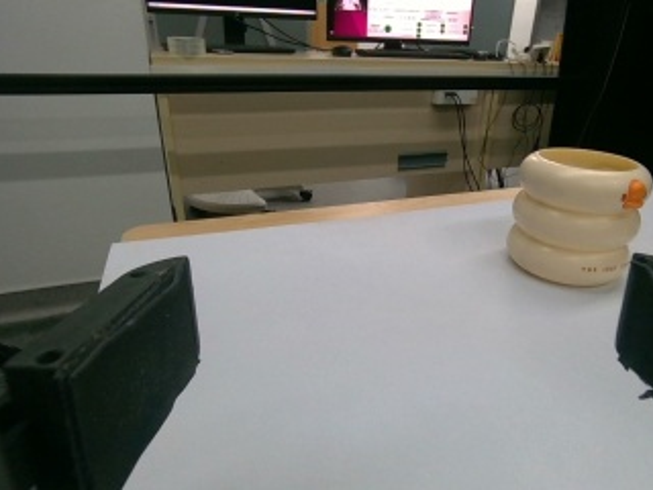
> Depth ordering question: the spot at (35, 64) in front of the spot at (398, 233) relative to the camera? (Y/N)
N
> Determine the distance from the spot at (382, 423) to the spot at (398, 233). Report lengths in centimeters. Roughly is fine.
About 26 cm
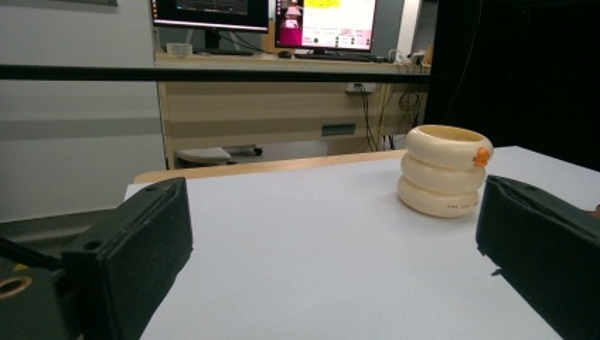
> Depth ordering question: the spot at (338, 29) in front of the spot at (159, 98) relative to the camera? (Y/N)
N
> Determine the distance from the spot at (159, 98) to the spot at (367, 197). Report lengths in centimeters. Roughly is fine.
About 119 cm
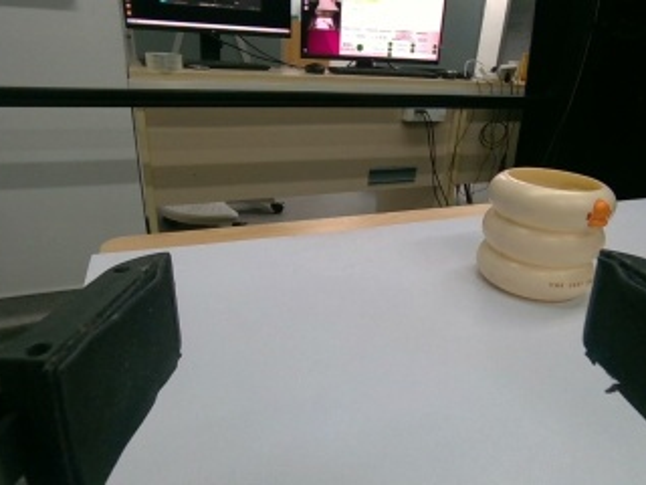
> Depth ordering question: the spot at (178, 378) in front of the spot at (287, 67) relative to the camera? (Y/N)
Y
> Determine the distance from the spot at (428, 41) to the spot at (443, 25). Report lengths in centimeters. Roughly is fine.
About 9 cm
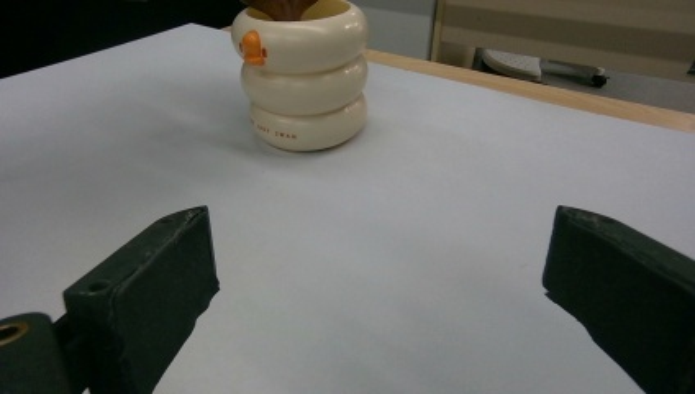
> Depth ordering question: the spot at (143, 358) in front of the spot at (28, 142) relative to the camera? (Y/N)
Y
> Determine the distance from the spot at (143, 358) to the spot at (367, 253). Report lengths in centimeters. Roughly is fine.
About 16 cm
